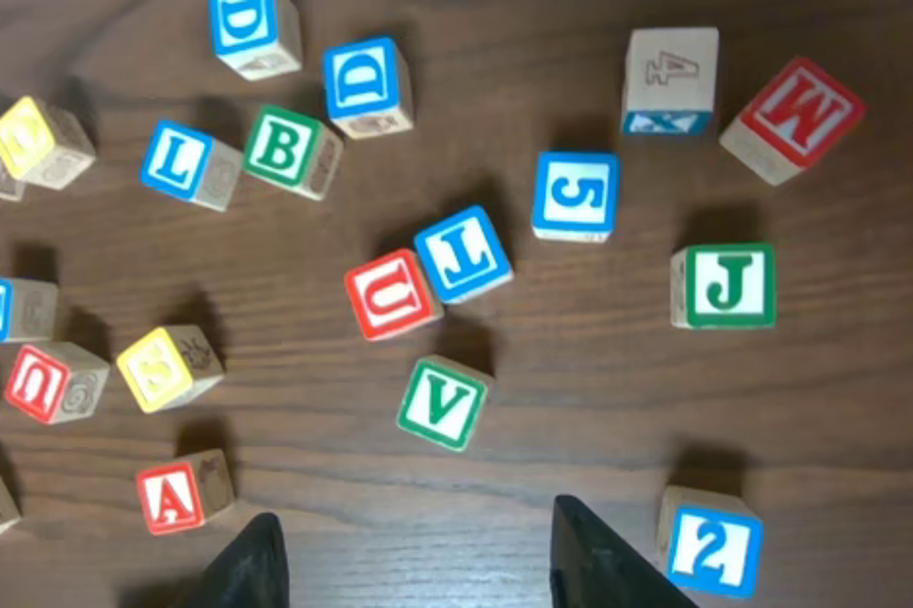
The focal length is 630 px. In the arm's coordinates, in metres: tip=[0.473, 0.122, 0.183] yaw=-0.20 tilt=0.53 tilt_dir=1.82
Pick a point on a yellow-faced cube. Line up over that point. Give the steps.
Yellow-faced cube: pixel (169, 366)
Spot straight below the gripper: (507, 426)
Error right in the picture ≈ -0.147 m
Error up in the picture ≈ 0.025 m
Picture right, in the arm's axes = (cos(yaw), sin(yaw)) = (cos(-0.20), sin(-0.20)) = (0.980, -0.199)
Picture up, in the arm's axes = (-sin(yaw), cos(yaw)) = (0.199, 0.980)
Move = error right * picture right + error up * picture up = -0.147 * (0.980, -0.199) + 0.025 * (0.199, 0.980) = (-0.139, 0.054) m
Goal = tip + move = (0.473, 0.122) + (-0.139, 0.054) = (0.334, 0.176) m
Length of the move = sqrt((-0.139)^2 + 0.054^2) = 0.149 m
Already lined up (within 0.02 m)? 0.149 >= 0.02, so no
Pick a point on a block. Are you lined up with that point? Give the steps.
Block: pixel (805, 109)
Spot straight below the gripper: (507, 426)
Error right in the picture ≈ 0.108 m
Error up in the picture ≈ 0.119 m
Picture right, in the arm's axes = (cos(yaw), sin(yaw)) = (cos(-0.20), sin(-0.20)) = (0.980, -0.199)
Picture up, in the arm's axes = (-sin(yaw), cos(yaw)) = (0.199, 0.980)
Move = error right * picture right + error up * picture up = 0.108 * (0.980, -0.199) + 0.119 * (0.199, 0.980) = (0.130, 0.095) m
Goal = tip + move = (0.473, 0.122) + (0.130, 0.095) = (0.603, 0.217) m
Length of the move = sqrt(0.130^2 + 0.095^2) = 0.161 m
Lined up (within 0.02 m)? 0.161 >= 0.02, so no
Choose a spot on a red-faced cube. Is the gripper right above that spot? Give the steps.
Red-faced cube: pixel (395, 302)
Spot straight below the gripper: (507, 426)
Error right in the picture ≈ -0.042 m
Error up in the picture ≈ 0.053 m
Picture right, in the arm's axes = (cos(yaw), sin(yaw)) = (cos(-0.20), sin(-0.20)) = (0.980, -0.199)
Picture up, in the arm's axes = (-sin(yaw), cos(yaw)) = (0.199, 0.980)
Move = error right * picture right + error up * picture up = -0.042 * (0.980, -0.199) + 0.053 * (0.199, 0.980) = (-0.031, 0.060) m
Goal = tip + move = (0.473, 0.122) + (-0.031, 0.060) = (0.442, 0.182) m
Length of the move = sqrt((-0.031)^2 + 0.060^2) = 0.068 m
Lined up (within 0.02 m)? 0.068 >= 0.02, so no
